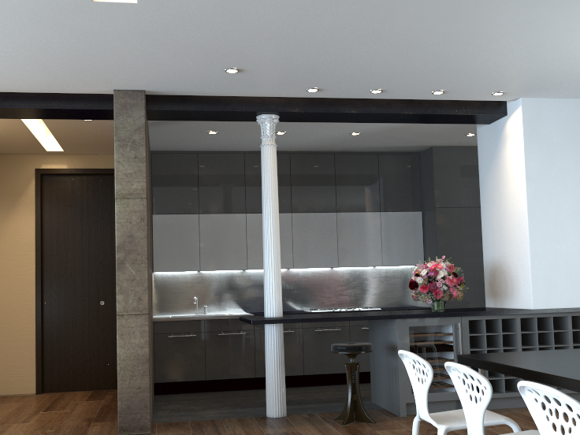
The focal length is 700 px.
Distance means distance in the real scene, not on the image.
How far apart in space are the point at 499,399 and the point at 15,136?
585cm

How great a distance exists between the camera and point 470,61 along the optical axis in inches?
225

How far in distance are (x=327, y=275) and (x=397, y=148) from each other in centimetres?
193

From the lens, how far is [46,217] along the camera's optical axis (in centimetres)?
884

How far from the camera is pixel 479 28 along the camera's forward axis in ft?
16.4

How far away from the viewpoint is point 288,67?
225 inches

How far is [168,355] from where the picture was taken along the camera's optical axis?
8.21 meters

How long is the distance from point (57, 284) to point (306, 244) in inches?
126

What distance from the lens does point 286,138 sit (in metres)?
8.38

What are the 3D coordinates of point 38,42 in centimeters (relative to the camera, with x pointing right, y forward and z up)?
(-178, 497, 124)

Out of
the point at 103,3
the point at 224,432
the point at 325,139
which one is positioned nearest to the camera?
the point at 103,3

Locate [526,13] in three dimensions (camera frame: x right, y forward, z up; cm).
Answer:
(158, 475, 137)

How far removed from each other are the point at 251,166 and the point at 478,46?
421 cm

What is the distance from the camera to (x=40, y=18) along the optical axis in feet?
14.9

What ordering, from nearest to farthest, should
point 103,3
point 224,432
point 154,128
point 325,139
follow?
point 103,3
point 224,432
point 154,128
point 325,139

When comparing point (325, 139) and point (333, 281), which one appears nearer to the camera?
point (325, 139)

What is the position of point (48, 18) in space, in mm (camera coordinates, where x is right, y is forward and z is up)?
(-1563, 4554, 1287)

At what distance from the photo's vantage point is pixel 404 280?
31.7 feet

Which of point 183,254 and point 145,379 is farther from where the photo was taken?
point 183,254

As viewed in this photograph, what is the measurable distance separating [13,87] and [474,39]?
381cm

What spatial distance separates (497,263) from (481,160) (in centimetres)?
118

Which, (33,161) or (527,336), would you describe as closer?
(527,336)

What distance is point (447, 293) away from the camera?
6.79 meters
